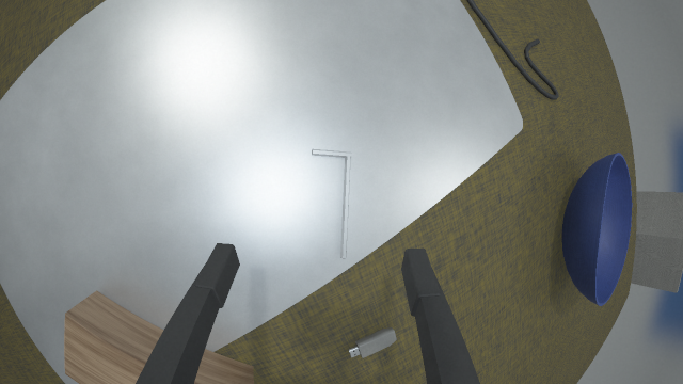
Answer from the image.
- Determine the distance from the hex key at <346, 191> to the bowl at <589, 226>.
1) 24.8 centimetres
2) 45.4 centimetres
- 1
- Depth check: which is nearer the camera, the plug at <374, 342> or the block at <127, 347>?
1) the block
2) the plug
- 1
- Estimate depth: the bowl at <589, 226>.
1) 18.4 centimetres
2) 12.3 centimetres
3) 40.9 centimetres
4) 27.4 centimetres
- 1
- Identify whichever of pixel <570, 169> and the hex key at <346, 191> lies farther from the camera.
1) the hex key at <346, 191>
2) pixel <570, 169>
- 2
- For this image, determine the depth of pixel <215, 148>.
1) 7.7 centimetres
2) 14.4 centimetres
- 2
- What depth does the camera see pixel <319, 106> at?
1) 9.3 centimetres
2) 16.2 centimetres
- 2
